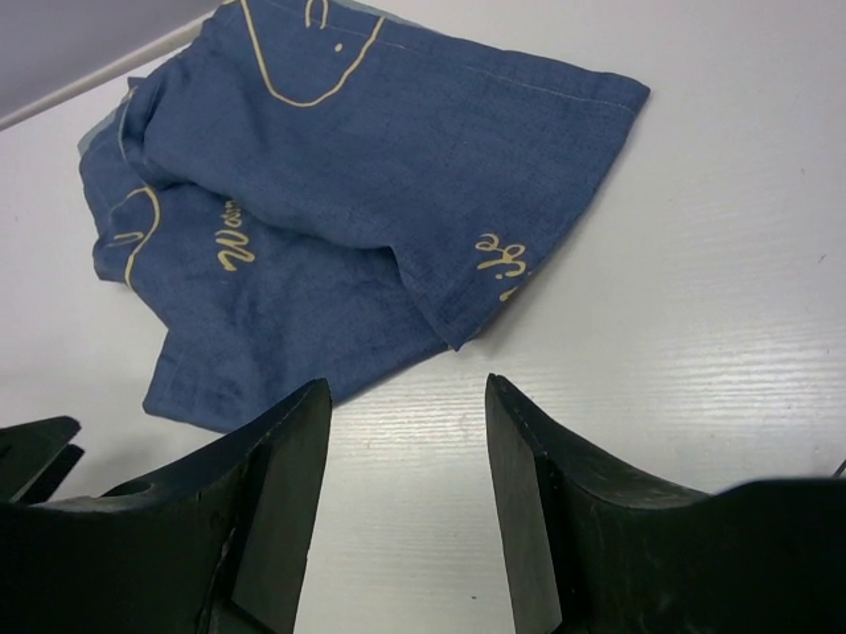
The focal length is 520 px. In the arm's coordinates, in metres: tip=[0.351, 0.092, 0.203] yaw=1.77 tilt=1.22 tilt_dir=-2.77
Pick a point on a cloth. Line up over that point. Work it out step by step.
Cloth: pixel (327, 190)
Going straight down, the gripper lands at: (547, 436)
Gap right in the image ~ -0.120 m
Gap up in the image ~ 0.161 m
Image right, in the arm's axes = (cos(yaw), sin(yaw)) = (cos(1.77), sin(1.77)) = (-0.198, 0.980)
Image up, in the arm's axes = (-sin(yaw), cos(yaw)) = (-0.980, -0.198)
Move = gap right * image right + gap up * image up = -0.120 * (-0.198, 0.980) + 0.161 * (-0.980, -0.198) = (-0.134, -0.149) m
New position = tip + move = (0.351, 0.092) + (-0.134, -0.149) = (0.217, -0.057) m
Distance to move = sqrt((-0.134)**2 + (-0.149)**2) = 0.200 m
Lined up before moving (within 0.02 m)? 0.200 >= 0.02, so no
